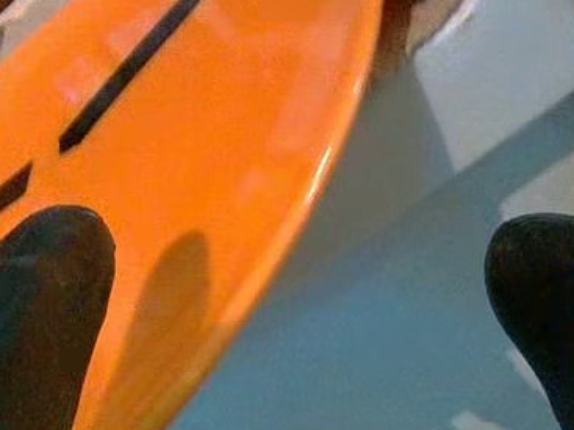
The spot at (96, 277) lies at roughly 90 mm from the camera.
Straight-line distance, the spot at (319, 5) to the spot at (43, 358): 95 mm.
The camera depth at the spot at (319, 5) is 134 mm.
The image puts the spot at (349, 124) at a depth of 103 mm.
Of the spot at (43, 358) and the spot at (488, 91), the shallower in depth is the spot at (43, 358).
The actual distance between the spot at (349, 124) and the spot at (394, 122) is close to 32 mm.
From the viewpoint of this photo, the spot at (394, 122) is 132 mm away.
